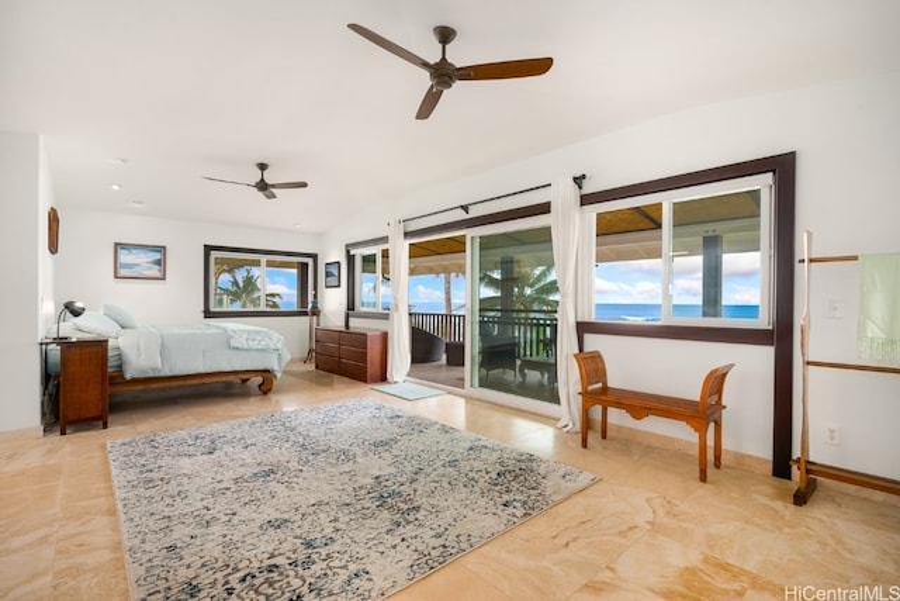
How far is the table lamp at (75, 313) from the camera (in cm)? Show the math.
Edge pixels: (83, 304), (55, 337)
Actual span ≈ 40.7 cm
Span in the image = √((83 − 55)² + (337 − 304)²) = 43 px
Focal length ≈ 430 px
Distance from the camera = focal length × actual span / span in the image = 430 × 40.7 / 43 = 407.0 cm
